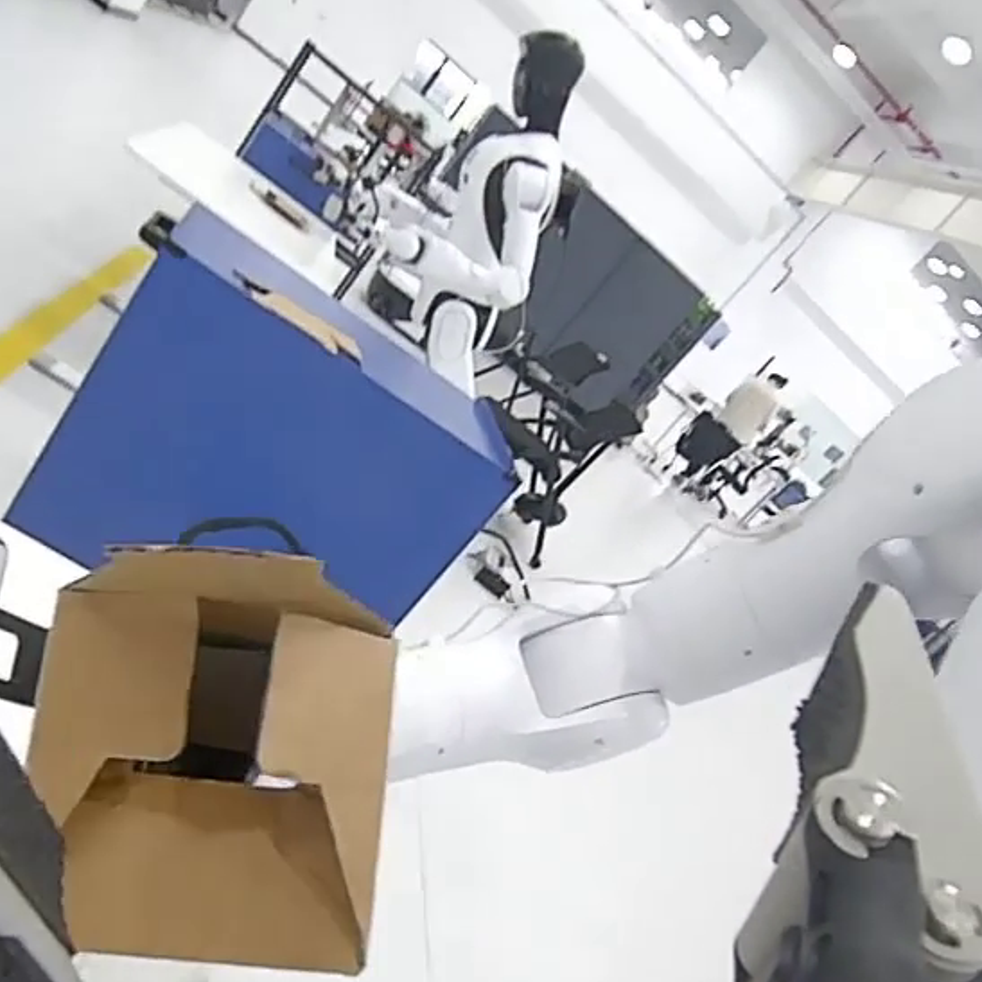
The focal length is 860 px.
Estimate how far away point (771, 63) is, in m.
6.311
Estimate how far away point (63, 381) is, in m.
2.303
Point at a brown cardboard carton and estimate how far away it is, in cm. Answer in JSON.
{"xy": [214, 706], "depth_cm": 22.6}
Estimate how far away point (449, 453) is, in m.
1.310
